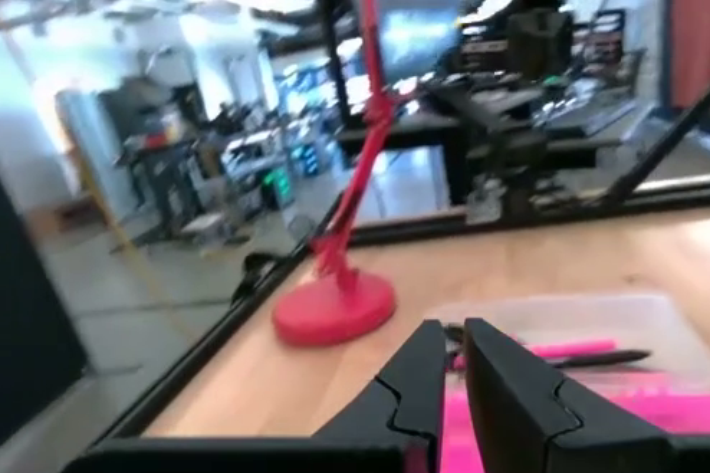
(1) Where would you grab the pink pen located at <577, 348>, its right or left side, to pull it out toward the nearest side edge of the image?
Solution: right
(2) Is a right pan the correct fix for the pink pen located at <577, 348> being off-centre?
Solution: yes
